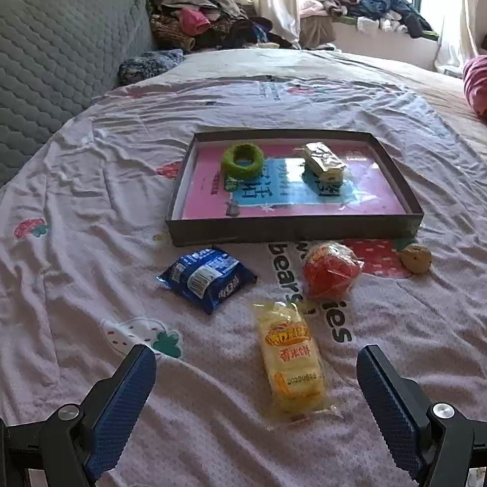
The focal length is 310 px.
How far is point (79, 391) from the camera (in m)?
0.213
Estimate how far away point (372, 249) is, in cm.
33.0
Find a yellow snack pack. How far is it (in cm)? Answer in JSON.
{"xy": [323, 161], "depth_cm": 40.9}
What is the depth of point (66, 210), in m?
0.390
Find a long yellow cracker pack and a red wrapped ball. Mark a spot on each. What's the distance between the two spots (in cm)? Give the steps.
Long yellow cracker pack: at (295, 363), depth ≈ 20.8 cm
Red wrapped ball: at (331, 270), depth ≈ 24.9 cm
Offset across the image ≈ 7.4 cm
Depth offset = 24.9 - 20.8 = 4.1 cm
Total distance = √(offset across the image² + depth offset²) = √(7.4² + 4.1²) = 8.5 cm
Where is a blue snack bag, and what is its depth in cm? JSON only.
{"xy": [207, 278], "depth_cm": 27.8}
